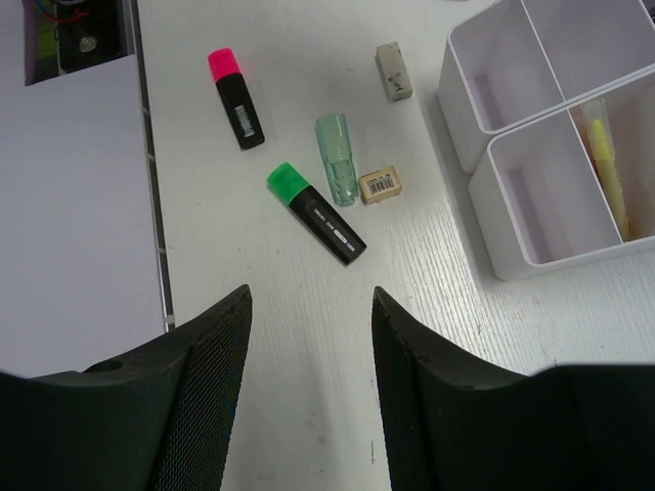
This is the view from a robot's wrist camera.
> so is the pale eraser at (390, 60) left of the tool tip or what
(Y/N)
N
> Determine if the end effector, advanced 20 centimeters along its pointing direction, would still be short of the pale eraser at (390, 60). (Y/N)
Y
